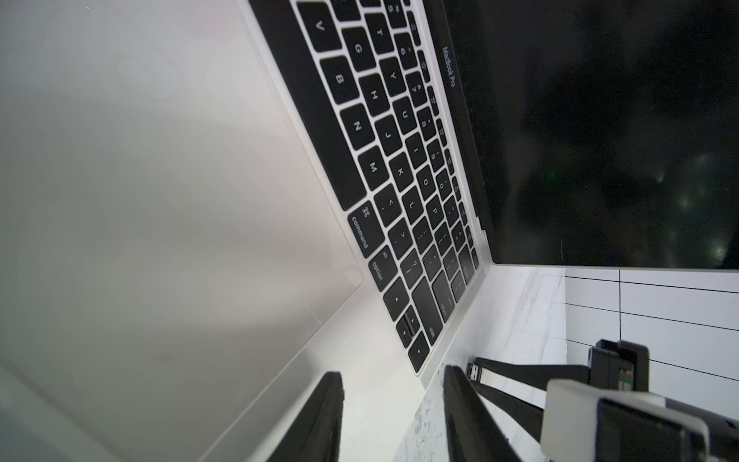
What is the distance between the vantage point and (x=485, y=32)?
147mm

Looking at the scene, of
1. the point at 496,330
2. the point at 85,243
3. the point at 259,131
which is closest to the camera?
the point at 85,243

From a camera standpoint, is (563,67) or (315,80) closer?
(315,80)

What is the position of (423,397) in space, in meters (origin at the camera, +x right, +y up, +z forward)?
(0.036, -0.103, 0.172)

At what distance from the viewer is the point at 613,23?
121 mm

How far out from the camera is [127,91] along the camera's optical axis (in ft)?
0.222

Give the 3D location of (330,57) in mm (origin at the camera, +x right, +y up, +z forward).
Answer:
(-16, 67, 109)

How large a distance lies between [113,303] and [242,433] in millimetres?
53

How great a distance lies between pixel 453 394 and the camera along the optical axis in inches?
3.09

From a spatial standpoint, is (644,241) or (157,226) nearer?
(157,226)

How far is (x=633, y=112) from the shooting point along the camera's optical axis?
0.432ft

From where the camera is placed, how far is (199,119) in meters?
0.078

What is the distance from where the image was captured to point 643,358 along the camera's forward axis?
0.489ft

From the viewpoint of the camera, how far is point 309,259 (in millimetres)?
106

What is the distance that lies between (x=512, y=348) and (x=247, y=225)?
1.081 ft

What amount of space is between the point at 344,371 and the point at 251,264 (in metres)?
0.060

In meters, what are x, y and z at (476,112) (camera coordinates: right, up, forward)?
(0.072, 0.074, 0.172)

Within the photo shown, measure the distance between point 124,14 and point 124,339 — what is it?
0.075m

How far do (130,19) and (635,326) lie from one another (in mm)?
768

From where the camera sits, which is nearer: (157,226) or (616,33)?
(157,226)

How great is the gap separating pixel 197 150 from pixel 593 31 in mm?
182

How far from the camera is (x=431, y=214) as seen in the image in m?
0.166

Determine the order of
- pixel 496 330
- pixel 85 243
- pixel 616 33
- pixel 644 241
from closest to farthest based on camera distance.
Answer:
1. pixel 85 243
2. pixel 616 33
3. pixel 644 241
4. pixel 496 330
